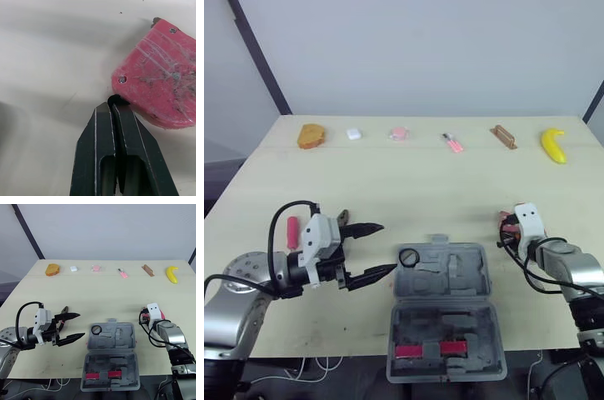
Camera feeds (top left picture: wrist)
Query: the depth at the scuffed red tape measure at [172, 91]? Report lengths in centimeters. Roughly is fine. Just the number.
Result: 9
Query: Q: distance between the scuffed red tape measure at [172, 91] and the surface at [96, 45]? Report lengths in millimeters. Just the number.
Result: 61
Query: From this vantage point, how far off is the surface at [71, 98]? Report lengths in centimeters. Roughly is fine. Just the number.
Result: 10
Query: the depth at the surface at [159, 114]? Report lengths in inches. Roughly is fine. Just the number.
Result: 3
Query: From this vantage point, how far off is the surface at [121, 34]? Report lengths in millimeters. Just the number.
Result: 118
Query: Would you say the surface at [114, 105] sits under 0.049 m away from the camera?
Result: no
